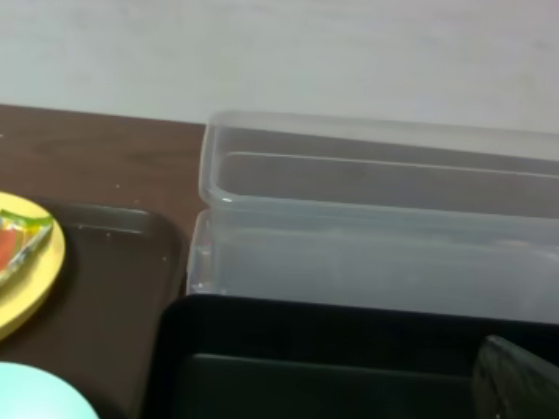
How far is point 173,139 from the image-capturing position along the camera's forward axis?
558 mm

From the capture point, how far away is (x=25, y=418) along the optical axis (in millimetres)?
221

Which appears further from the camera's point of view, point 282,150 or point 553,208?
point 553,208

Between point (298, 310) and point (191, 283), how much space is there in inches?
3.52

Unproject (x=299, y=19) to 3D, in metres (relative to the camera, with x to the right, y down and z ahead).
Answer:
(0.021, -0.205, 0.549)

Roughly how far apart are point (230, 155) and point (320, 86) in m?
0.240

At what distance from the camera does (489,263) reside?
314 mm

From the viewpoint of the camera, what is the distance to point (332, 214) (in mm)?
284

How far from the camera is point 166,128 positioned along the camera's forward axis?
580mm

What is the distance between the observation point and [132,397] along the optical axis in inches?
10.75

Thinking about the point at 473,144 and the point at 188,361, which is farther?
the point at 473,144

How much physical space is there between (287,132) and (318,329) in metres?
0.149

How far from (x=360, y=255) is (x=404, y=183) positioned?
126 millimetres

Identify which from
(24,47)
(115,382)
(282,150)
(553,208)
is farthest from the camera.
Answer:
(24,47)

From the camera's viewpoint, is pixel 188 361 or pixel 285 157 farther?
pixel 285 157

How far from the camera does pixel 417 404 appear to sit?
30.2 cm

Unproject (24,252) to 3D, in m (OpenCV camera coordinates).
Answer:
(-0.180, 0.031, 0.339)

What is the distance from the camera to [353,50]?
568mm

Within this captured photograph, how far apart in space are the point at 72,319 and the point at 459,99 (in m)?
0.480

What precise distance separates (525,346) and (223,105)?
404 millimetres

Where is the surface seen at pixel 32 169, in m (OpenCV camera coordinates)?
(-0.240, -0.039, 0.466)

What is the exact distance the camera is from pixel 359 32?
55.8 centimetres

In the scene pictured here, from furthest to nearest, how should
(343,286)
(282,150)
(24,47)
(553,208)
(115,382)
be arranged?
(24,47)
(553,208)
(282,150)
(343,286)
(115,382)
